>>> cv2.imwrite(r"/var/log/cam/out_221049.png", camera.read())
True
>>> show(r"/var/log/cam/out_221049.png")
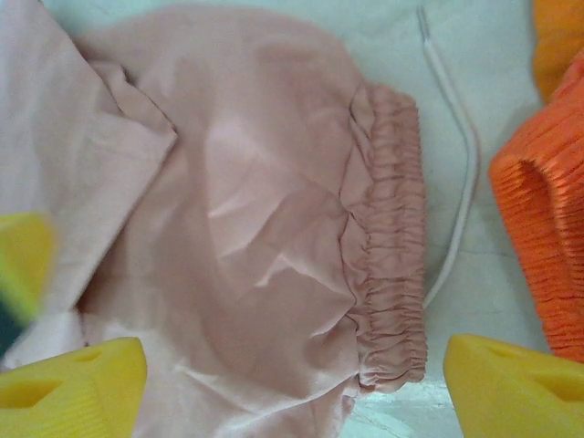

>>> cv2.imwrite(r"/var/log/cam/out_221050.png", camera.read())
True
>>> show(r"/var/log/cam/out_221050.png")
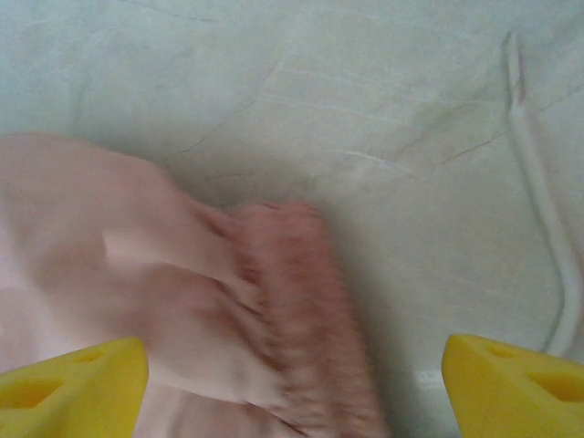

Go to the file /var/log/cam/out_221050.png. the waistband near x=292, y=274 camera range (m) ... 0.13
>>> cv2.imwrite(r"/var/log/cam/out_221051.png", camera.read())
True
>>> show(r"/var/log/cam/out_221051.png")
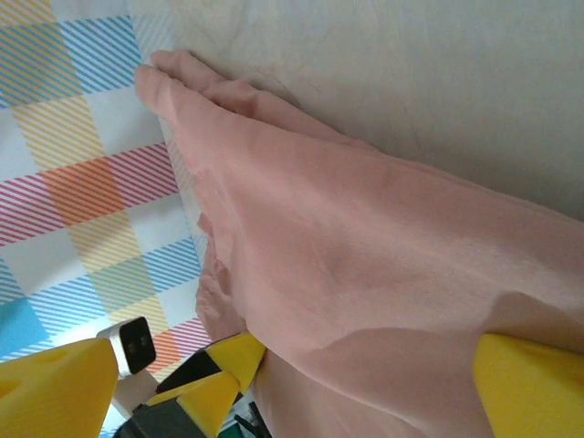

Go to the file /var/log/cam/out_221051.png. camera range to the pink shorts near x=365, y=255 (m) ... 0.12
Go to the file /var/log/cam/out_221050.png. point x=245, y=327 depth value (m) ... 0.12
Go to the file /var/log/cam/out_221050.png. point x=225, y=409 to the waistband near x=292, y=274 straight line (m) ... 0.05
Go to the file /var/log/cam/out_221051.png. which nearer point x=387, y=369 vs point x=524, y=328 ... point x=524, y=328
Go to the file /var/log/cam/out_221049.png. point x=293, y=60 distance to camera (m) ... 0.17
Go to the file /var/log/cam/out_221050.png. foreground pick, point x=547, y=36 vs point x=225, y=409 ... point x=547, y=36
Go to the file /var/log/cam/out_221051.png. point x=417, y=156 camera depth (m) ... 0.11
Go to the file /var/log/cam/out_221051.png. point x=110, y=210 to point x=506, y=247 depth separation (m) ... 0.48
